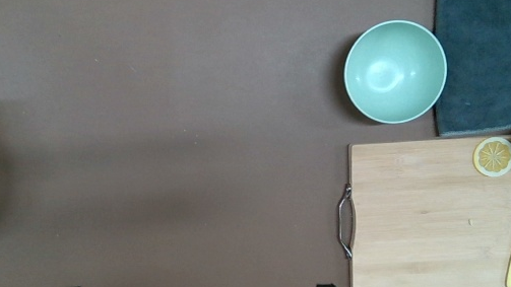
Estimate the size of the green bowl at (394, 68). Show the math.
Actual size ≈ 13.5 cm
Opposite edges: (395, 20), (395, 123)
Size in the image = 123 - 20 = 103 px
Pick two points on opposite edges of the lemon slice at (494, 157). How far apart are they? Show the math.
Actual size ≈ 5.8 cm
Opposite edges: (494, 137), (494, 176)
Size in the image = 176 - 137 = 39 px
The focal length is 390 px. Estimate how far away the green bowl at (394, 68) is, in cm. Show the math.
Distance = focal length * actual size / size in the image = 390 * 13.5 / 103 = 51.1 cm
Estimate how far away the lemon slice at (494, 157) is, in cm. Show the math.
Distance = focal length * actual size / size in the image = 390 * 5.8 / 39 = 58.0 cm
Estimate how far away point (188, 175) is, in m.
0.59
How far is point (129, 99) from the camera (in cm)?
57.7
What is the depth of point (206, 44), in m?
0.56
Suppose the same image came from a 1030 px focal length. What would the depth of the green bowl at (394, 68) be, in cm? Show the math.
Distance = focal length * actual size / size in the image = 1030 * 13.5 / 103 = 135.0 cm
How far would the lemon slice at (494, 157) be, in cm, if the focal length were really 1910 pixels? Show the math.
Distance = focal length * actual size / size in the image = 1910 * 5.8 / 39 = 284.1 cm
